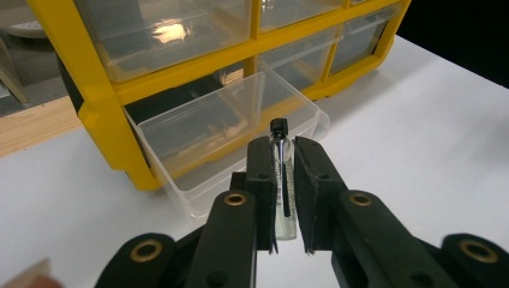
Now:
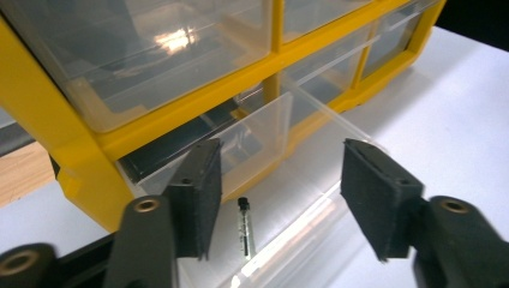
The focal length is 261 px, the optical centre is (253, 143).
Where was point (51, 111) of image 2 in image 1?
[86, 57]
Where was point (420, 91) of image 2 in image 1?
[381, 91]
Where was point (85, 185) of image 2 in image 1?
[100, 120]
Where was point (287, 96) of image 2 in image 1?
[260, 75]
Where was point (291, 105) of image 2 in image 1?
[264, 83]
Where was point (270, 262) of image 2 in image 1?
hidden
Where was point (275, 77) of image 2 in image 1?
[253, 60]
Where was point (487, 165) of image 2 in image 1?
[424, 152]
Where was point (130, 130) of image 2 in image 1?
[136, 83]
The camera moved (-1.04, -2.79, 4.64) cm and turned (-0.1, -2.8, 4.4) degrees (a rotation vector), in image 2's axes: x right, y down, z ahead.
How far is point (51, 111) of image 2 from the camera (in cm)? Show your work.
Match in image 1: (86, 57)
Lens distortion: small
With the camera's turn undone = (86, 57) rotated by (0.1, 2.8, -4.4) degrees = (97, 71)
Parallax in x = 97 − 51 = 46 px
Pixels from centre = 97 − 253 = -156 px
Depth = (focal length × move right − pixels from centre × move ahead) / parallax = (261 × (-1.04) − (-156) × 4.64) / 46 = (-271.44 − (-723.84)) / 46 = 452.4 / 46 = 9.8 cm
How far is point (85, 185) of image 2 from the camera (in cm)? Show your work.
Match in image 1: (100, 120)
Lens distortion: small
With the camera's turn undone = (100, 120) rotated by (0.1, 2.8, -4.4) degrees = (115, 131)
Parallax in y = 131 − 185 = -54 px
Pixels from centre = 131 − 143 = -12 px
Depth = (focal length × move down − pixels from centre × move ahead) / parallax = (261 × (-2.79) − (-12) × 4.64) / (-54) = (-728.19 − (-55.68)) / (-54) = -672.51 / (-54) = 12.5 cm
